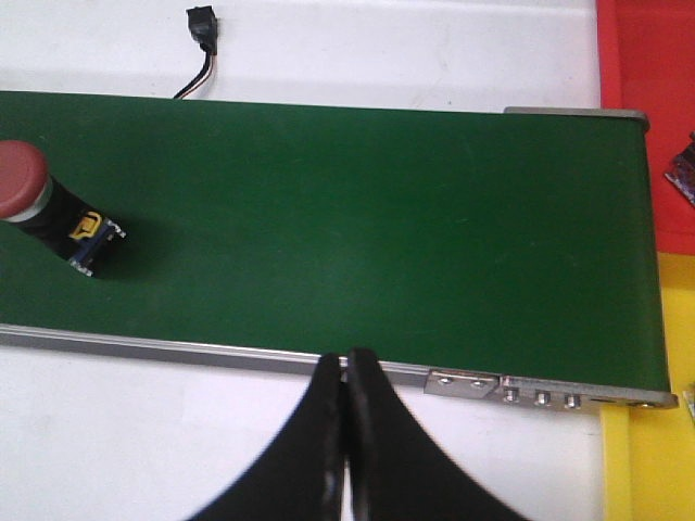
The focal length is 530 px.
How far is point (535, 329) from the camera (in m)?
0.26
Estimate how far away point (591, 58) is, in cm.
40.2
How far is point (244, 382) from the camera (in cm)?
33.6
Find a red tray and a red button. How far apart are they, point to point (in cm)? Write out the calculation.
Red tray: at (645, 35), depth: about 40.5 cm
Red button: at (23, 162), depth: about 23.3 cm
Offset in the image plane: about 38.5 cm
Depth offset = 40.5 - 23.3 = 17.2 cm
Straight-line distance = sqrt(offset in the image plane^2 + depth offset^2) = sqrt(38.5^2 + 17.2^2) = 42.2 cm
